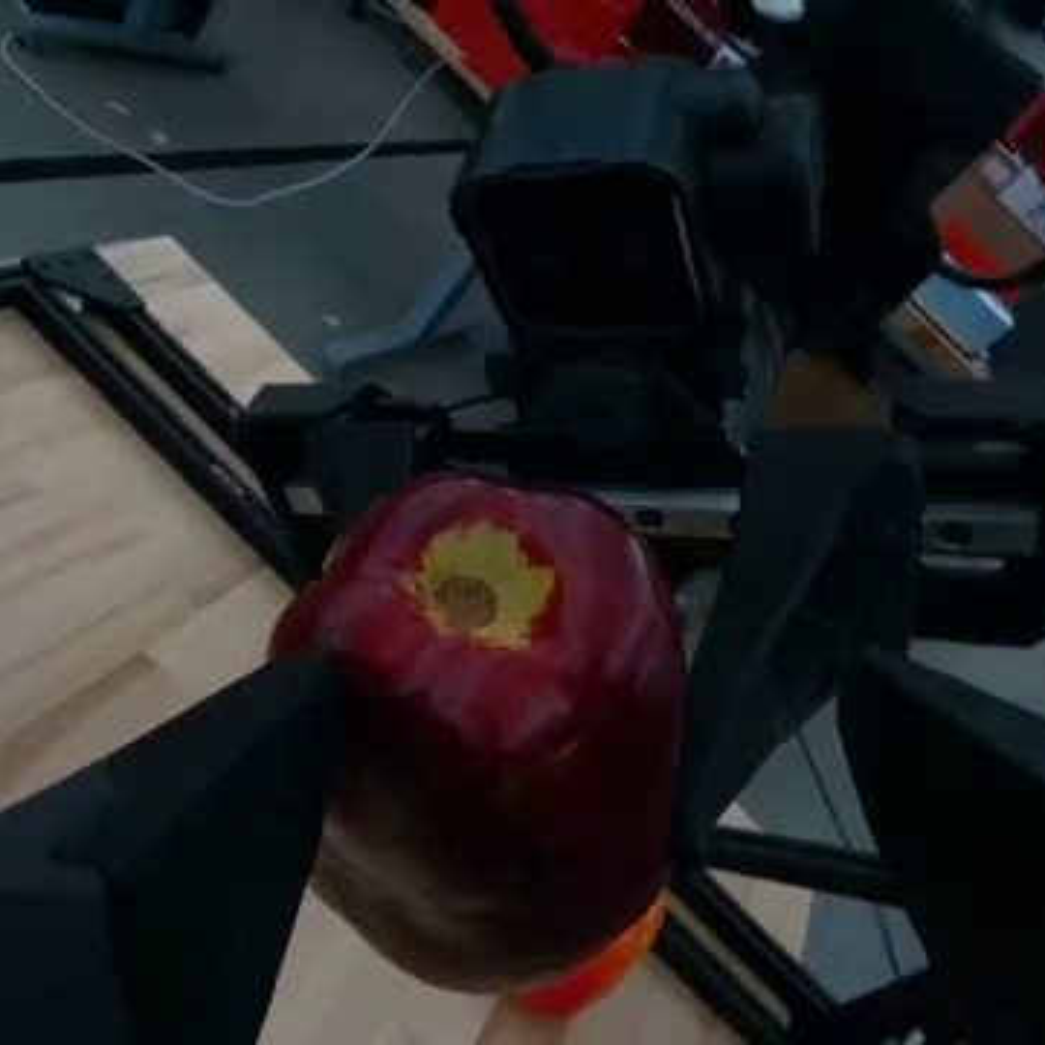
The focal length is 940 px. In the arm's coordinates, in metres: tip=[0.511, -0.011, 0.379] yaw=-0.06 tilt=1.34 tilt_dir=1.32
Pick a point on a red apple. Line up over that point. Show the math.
Red apple: pixel (492, 619)
Spot straight below the gripper: (586, 706)
Gap right in the picture ≈ -0.014 m
Gap up in the picture ≈ 0.008 m
Picture right, in the arm's axes = (cos(yaw), sin(yaw)) = (cos(-0.06), sin(-0.06)) = (0.998, -0.060)
Picture up, in the arm's axes = (-sin(yaw), cos(yaw)) = (0.060, 0.998)
Move = gap right · picture right + gap up · picture up = -0.014 · (0.998, -0.060) + 0.008 · (0.060, 0.998) = (-0.013, 0.009) m
Target = tip + move = (0.511, -0.011) + (-0.013, 0.009) = (0.498, -0.002) m
Length of the move = √((-0.013)² + 0.009²) = 0.016 m
Lined up before moving (within 0.02 m)? 0.016 < 0.02, so yes
